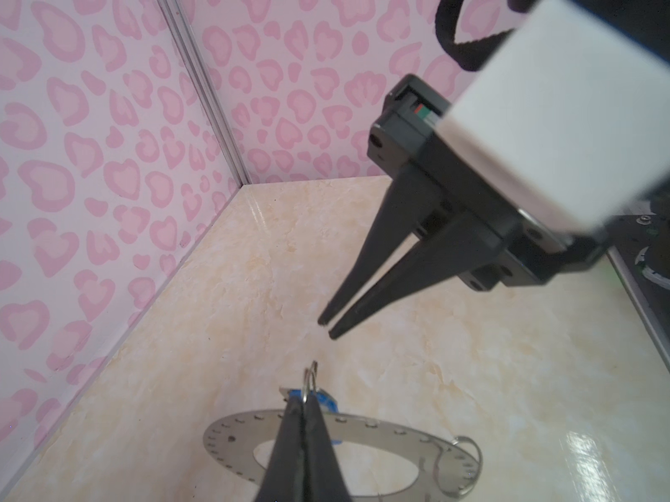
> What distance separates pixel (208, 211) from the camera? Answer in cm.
Roughly 69.8 cm
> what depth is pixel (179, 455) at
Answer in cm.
Roughly 32.1 cm
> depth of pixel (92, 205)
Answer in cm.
Roughly 43.6 cm
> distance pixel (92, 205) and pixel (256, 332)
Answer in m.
Roughly 0.351 m
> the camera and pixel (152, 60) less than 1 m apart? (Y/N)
Y
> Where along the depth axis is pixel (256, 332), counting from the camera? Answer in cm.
Roughly 42.5 cm
